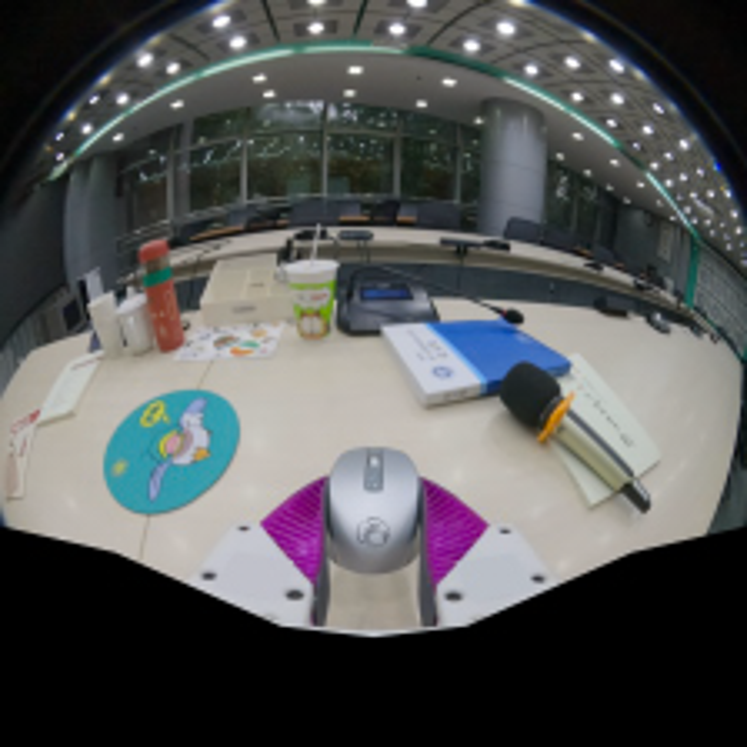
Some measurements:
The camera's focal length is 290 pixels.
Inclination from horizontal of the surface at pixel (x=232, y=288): 32°
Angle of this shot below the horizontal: 34°
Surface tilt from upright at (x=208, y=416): 90°
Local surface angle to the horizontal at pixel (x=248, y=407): 0°
